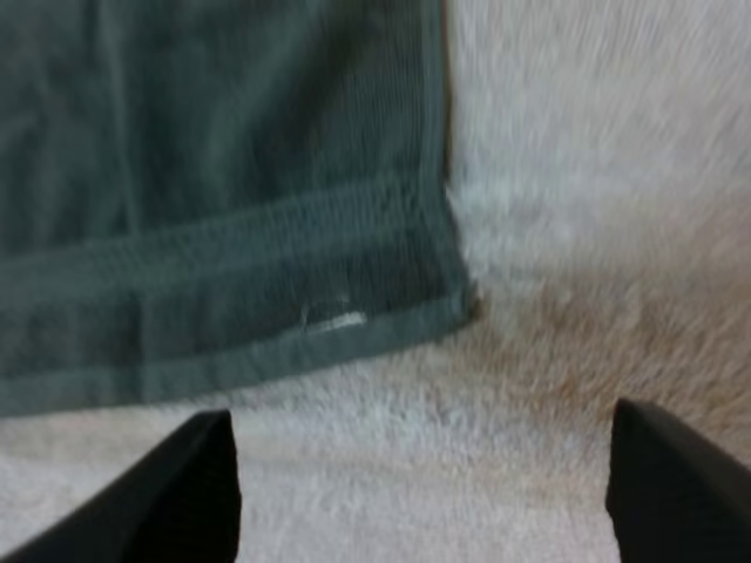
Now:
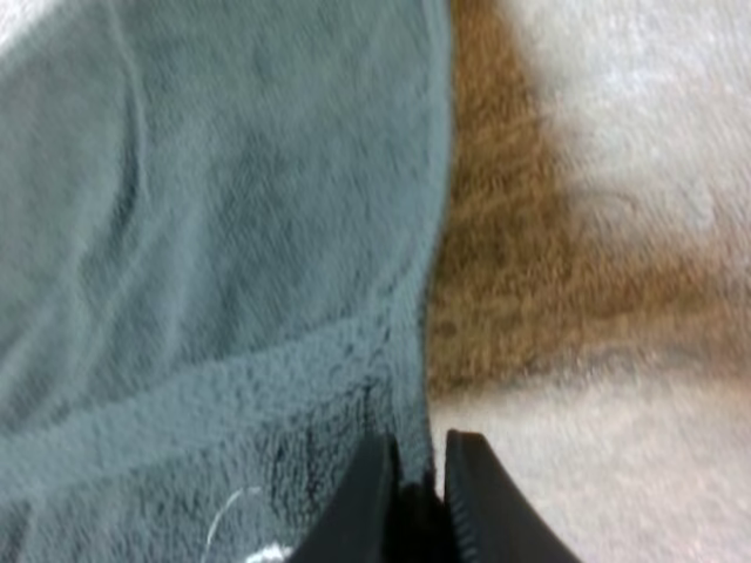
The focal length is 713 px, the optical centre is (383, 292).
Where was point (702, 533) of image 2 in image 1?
out of view
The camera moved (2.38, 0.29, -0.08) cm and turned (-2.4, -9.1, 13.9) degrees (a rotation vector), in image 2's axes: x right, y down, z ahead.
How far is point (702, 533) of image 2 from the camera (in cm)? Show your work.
Match in image 1: out of view, so can't triangulate
Estimated depth ≈ 23.5 cm
